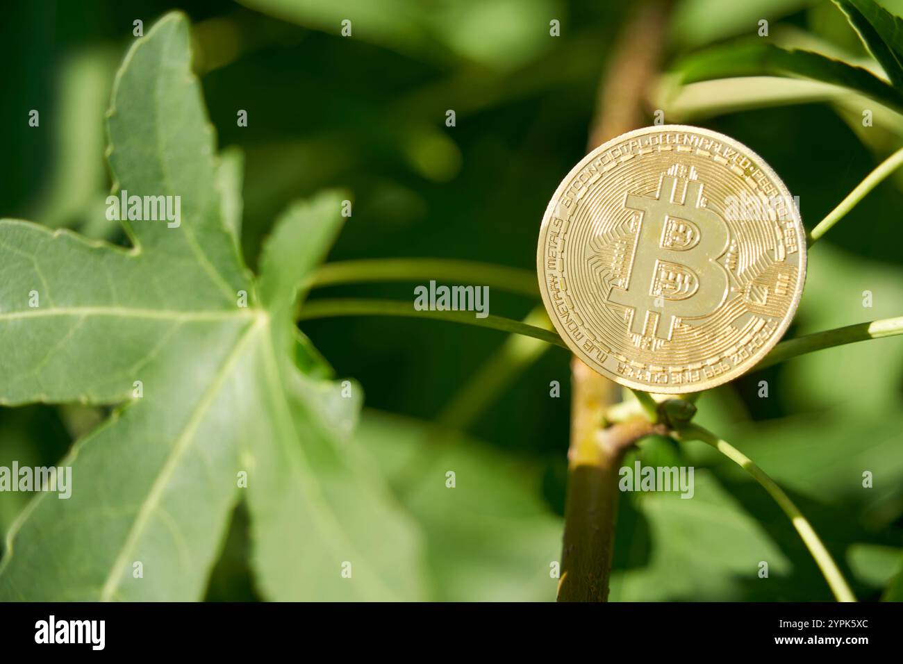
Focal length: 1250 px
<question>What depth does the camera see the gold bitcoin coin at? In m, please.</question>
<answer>0.186</answer>
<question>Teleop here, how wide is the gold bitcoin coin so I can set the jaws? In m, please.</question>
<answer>0.040</answer>
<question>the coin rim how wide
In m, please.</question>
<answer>0.039</answer>
